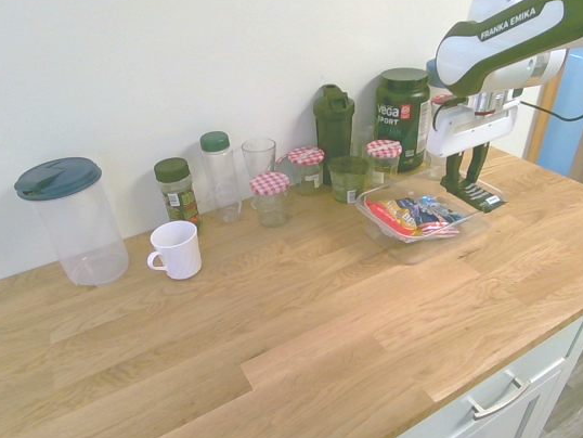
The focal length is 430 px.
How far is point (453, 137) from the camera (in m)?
0.731
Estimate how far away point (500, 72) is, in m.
0.569
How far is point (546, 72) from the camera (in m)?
0.592
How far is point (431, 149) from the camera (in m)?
0.740
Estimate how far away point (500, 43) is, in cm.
51.2
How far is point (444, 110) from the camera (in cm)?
70.8
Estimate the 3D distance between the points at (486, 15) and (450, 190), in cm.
30.8
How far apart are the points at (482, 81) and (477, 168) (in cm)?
27.6
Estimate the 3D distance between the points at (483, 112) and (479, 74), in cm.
18.6
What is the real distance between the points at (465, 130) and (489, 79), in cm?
17.0
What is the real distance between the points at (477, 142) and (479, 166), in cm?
6.7
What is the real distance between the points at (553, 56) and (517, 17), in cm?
13.6
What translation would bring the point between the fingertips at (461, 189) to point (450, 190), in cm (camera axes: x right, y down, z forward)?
-2.7, 0.4, -1.4
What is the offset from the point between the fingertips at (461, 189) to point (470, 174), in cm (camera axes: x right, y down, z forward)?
1.6, -2.9, -0.8
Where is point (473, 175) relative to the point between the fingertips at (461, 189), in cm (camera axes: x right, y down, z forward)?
1.9, -2.6, -1.2
